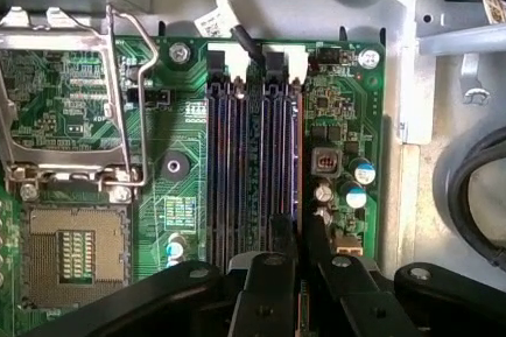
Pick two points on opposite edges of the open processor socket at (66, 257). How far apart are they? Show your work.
Actual span ~ 4.0 cm
Edges: (25, 257), (128, 257)
Span in the image = 128 - 25 = 103 px
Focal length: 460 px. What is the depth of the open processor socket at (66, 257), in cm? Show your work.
Distance = focal length * actual span / span in the image = 460 * 4.0 / 103 = 17.9 cm
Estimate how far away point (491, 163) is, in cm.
19.6
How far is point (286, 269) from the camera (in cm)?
11.6
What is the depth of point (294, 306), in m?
0.095
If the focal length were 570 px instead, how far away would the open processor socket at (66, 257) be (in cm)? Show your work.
Distance = focal length * actual span / span in the image = 570 * 4.0 / 103 = 22.1 cm
